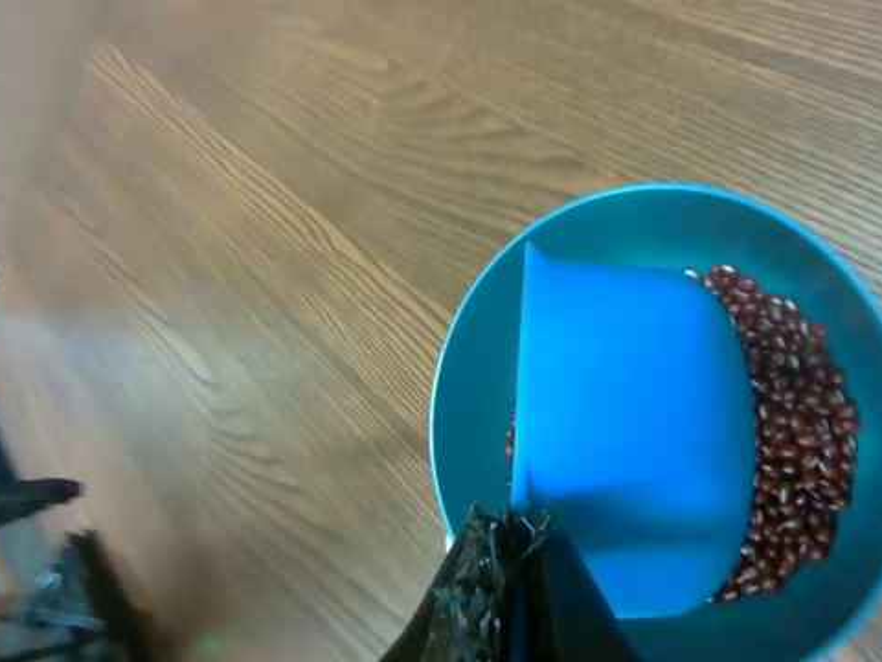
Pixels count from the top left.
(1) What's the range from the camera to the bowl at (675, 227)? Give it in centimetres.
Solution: 22.4cm from the camera.
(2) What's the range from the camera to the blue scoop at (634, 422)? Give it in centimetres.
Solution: 10.6cm from the camera.
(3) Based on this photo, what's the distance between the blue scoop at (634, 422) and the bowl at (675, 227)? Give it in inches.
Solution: Approximately 5.3in.
